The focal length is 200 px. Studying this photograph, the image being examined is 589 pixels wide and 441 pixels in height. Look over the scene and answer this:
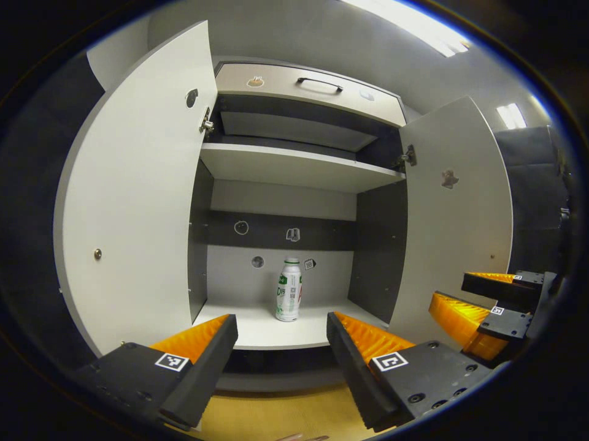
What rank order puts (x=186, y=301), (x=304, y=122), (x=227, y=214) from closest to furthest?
(x=186, y=301)
(x=304, y=122)
(x=227, y=214)

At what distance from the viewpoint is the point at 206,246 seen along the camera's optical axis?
55.1 cm

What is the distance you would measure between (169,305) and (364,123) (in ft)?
2.066

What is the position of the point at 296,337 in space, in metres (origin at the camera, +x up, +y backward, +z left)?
(-0.309, -0.384, -0.010)

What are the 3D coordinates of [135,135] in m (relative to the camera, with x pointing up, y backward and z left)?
(0.091, -0.119, 0.144)

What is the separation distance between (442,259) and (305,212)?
44.0cm

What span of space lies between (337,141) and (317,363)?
2.788 ft

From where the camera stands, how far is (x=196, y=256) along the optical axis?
437 millimetres

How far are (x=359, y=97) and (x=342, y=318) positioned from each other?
55.0cm

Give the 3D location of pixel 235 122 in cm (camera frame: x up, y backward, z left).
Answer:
(33.5, -50.2, 17.2)

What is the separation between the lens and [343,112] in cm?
41.4

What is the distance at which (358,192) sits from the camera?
659 millimetres

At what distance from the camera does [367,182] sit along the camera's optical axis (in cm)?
52.7

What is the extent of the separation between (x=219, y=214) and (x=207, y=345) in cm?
52.7

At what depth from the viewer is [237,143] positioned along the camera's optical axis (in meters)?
0.602

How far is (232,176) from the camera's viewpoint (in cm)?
54.5

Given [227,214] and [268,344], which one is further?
[227,214]

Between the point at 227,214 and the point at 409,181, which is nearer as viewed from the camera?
the point at 409,181

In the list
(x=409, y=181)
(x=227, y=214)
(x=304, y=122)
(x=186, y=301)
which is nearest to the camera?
(x=186, y=301)

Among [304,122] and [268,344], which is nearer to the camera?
[268,344]

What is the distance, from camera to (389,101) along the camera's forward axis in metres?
0.422

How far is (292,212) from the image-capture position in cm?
62.9

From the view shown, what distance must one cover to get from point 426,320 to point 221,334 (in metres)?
0.404
